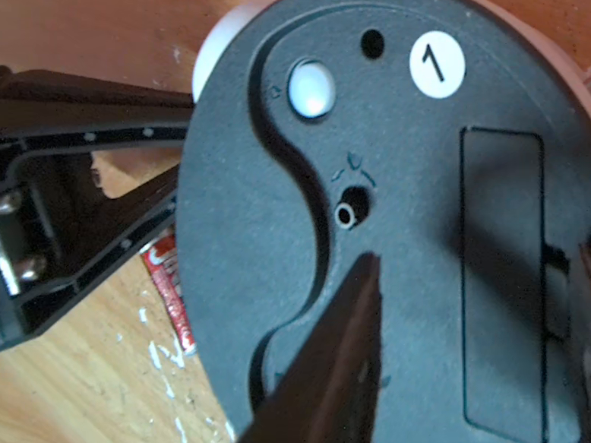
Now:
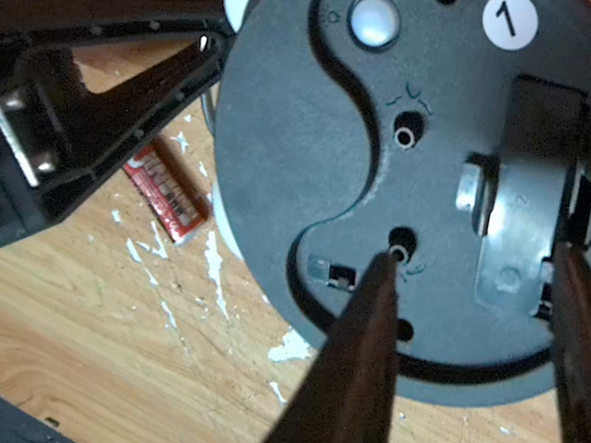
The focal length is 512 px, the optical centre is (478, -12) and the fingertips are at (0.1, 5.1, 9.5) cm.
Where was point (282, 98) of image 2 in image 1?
[230, 186]
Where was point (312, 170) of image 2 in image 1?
[263, 266]
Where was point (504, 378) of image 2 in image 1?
out of view
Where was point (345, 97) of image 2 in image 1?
[286, 177]
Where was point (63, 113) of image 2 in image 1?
[59, 219]
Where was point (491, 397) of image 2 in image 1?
out of view
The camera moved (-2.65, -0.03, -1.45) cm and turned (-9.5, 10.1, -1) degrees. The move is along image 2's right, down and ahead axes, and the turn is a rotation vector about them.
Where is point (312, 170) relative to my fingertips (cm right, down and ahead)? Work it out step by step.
In image 1: (263, 266)
Lens distortion: small
Without the rotation = (263, 266) rotated by (9.5, -10.1, 1) degrees = (164, 180)
Shift in x = 164 - 312 = -148 px
Pixels from centre = 164 - 478 = -314 px
Depth = (focal length * move right - pixels from centre * move ahead) / shift = (512 * (-2.65) - (-314) * (-1.45)) / (-148) = (-1356.8 - 455.3) / (-148) = -1812.1 / (-148) = 12.2 cm
Right of the camera ~ -4.0 cm
Down from the camera ~ 4.1 cm
Offset = (right, down, depth) - fingertips = (-4.0, 4.1, 12.2) - (0.1, 5.1, 9.5) = (-4.1, -1.0, 2.7) cm
Would the fingertips close on that exact spot? no
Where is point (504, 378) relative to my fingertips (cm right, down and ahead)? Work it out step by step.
In image 1: out of view, so can't triangulate
Depth ~ 12.5 cm
Right of the camera ~ 0.6 cm
Down from the camera ~ 8.9 cm
Offset = (right, down, depth) - fingertips = (0.6, 8.9, 12.5) - (0.1, 5.1, 9.5) = (0.5, 3.8, 3.0) cm
Would the fingertips close on that exact spot? no
